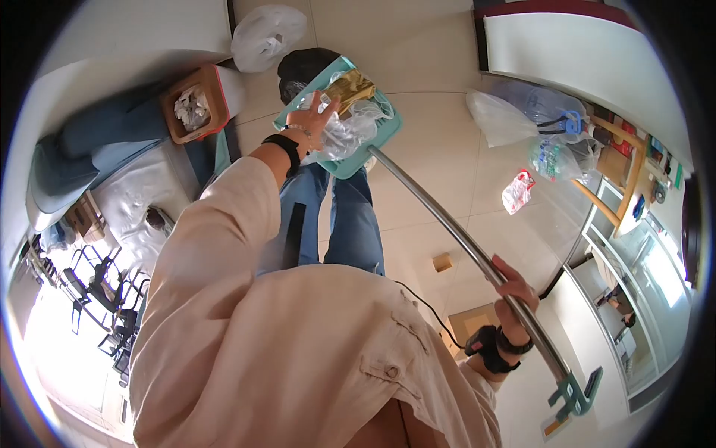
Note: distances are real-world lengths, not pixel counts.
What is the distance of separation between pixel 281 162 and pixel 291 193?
1.063ft

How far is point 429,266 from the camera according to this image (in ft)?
6.82

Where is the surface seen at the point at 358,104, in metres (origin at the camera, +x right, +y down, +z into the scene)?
(0.018, -0.331, 0.530)

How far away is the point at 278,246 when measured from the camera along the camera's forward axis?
426mm

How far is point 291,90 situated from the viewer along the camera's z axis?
636mm

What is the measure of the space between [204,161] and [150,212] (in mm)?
317

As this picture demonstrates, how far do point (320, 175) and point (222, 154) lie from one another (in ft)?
1.39

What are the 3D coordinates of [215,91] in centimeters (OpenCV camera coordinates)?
(-42.3, -43.5, 51.4)

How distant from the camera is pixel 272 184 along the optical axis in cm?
26.2

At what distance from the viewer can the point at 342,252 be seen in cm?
61.7

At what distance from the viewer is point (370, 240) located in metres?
0.66

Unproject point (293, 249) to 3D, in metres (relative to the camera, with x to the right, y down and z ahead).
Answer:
(-0.113, 0.034, 0.434)

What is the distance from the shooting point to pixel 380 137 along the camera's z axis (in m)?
0.56

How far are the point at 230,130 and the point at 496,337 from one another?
1.06 m

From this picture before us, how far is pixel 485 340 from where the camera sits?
0.942 feet

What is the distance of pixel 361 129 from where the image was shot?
1.544ft

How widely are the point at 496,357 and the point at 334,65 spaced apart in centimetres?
70.4

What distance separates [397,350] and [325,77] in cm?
58.8

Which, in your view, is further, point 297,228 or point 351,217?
point 351,217
